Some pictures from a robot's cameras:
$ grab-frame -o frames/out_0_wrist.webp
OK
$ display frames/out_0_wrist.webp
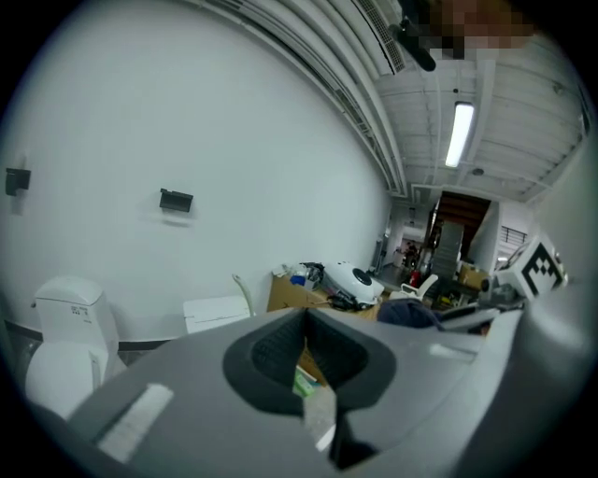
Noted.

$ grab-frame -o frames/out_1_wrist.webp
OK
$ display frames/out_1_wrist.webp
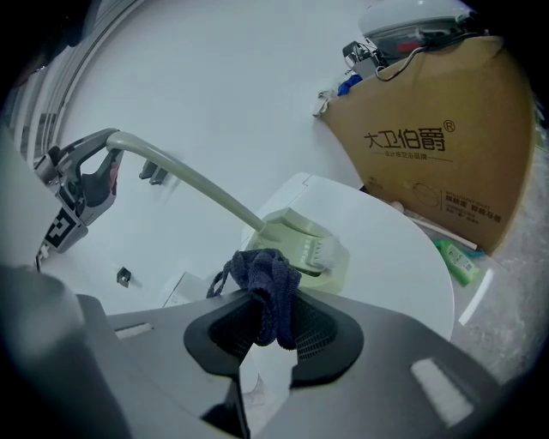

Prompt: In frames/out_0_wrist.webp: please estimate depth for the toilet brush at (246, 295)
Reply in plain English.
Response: Its depth is about 0.442 m.

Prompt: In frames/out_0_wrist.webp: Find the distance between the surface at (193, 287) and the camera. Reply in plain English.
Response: The depth is 0.782 m.

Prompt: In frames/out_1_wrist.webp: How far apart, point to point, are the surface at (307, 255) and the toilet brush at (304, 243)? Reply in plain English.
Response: 0.016 m or so.

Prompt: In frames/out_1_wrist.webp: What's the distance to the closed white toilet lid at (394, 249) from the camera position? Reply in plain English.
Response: Its depth is about 0.140 m.

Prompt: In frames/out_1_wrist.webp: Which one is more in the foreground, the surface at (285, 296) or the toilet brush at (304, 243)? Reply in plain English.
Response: The surface at (285, 296), by the look of it.

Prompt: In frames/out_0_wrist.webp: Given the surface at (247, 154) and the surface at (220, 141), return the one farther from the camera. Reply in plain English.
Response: Looks like the surface at (247, 154).

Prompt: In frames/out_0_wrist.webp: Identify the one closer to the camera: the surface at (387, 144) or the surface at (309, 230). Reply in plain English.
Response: The nearer one is the surface at (309, 230).

